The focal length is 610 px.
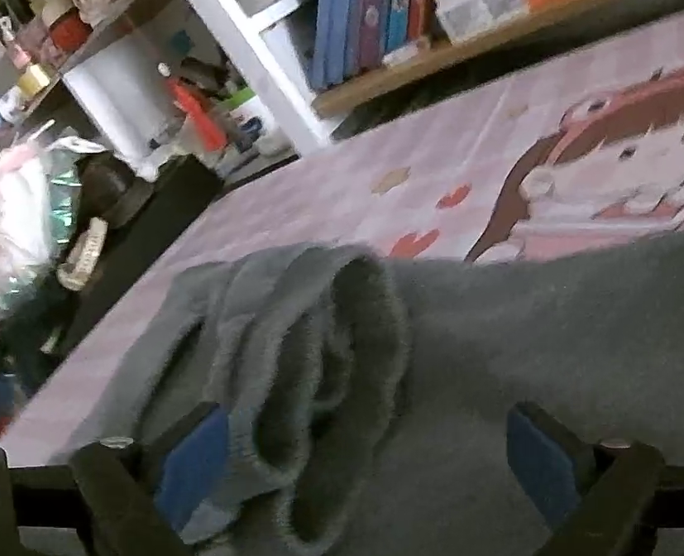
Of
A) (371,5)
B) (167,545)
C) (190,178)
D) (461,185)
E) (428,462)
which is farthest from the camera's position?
(190,178)

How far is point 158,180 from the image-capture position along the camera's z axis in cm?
81.6

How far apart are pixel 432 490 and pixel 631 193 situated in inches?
6.95

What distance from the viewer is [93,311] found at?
0.692m

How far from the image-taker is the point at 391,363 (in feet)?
0.703

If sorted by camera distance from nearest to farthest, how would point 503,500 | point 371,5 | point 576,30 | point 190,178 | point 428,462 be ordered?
point 503,500, point 428,462, point 576,30, point 371,5, point 190,178

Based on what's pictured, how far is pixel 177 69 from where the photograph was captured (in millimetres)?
1056

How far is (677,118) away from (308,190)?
1.177 ft

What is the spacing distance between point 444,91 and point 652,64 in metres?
0.299

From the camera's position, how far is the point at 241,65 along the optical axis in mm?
650

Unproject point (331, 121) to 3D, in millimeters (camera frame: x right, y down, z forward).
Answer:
(-13, -180, 694)

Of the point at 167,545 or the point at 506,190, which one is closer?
the point at 167,545

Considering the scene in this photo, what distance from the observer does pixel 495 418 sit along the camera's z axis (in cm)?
18.3

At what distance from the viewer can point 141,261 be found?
0.738 metres

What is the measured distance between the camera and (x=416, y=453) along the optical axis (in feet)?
0.633

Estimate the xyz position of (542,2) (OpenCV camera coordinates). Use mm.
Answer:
(176, -244, 489)

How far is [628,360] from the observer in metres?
0.164

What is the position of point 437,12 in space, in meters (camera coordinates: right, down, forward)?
(0.089, -0.251, 0.543)

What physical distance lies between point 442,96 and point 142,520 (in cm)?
63.2

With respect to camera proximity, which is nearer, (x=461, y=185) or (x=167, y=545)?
(x=167, y=545)

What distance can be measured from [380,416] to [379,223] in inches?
8.89

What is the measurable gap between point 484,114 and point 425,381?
0.324 meters
